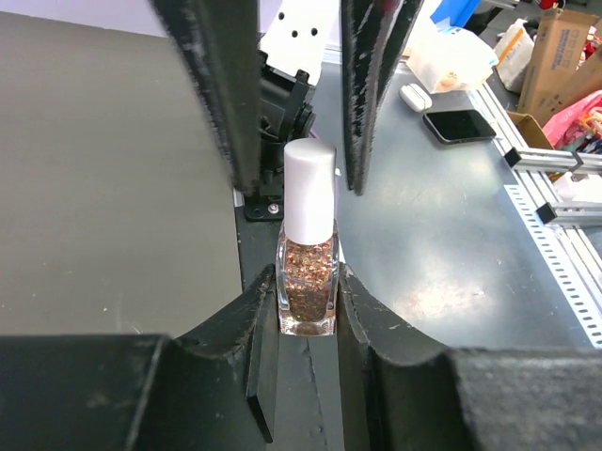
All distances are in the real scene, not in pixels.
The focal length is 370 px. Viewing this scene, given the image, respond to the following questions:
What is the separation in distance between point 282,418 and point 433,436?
0.34 m

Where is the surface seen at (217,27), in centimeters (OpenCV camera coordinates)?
(-2.1, -4.7, 8.7)

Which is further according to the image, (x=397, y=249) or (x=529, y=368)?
(x=397, y=249)

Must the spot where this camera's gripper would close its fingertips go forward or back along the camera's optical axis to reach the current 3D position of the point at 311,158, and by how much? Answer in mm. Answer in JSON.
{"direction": "back", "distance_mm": 49}

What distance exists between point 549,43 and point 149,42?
2650 millimetres

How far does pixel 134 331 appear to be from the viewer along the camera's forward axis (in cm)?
34.8

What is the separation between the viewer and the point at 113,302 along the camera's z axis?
1.167 feet

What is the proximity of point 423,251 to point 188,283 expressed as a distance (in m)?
0.31

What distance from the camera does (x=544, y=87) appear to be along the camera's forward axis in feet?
7.89

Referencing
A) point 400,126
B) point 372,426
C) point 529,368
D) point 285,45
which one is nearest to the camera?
point 529,368

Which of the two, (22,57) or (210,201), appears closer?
(210,201)

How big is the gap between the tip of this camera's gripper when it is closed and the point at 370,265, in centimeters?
32.7

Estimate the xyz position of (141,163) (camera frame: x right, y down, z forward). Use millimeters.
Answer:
(-202, -77, 450)

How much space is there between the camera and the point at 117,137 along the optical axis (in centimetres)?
46.1

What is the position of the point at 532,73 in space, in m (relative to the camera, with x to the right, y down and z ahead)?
(1.503, -1.010, 2.406)

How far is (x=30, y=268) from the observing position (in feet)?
1.15

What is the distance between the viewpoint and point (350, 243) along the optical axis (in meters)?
0.47

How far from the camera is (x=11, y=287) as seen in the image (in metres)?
0.34

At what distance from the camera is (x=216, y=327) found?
85 millimetres

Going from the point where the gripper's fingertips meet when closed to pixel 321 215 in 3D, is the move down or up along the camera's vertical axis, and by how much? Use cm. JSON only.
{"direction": "up", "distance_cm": 2.2}

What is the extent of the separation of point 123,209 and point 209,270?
0.12 meters

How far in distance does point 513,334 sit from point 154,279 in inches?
17.42

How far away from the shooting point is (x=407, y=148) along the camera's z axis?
0.62 metres

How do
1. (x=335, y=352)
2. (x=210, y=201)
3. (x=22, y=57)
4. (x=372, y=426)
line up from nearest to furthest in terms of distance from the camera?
(x=372, y=426) < (x=335, y=352) < (x=210, y=201) < (x=22, y=57)

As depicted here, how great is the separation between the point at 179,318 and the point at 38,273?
0.14 metres

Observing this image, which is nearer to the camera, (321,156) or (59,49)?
(321,156)

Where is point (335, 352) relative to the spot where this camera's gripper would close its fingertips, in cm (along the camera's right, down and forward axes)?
(3.0, 11.5, 23.8)
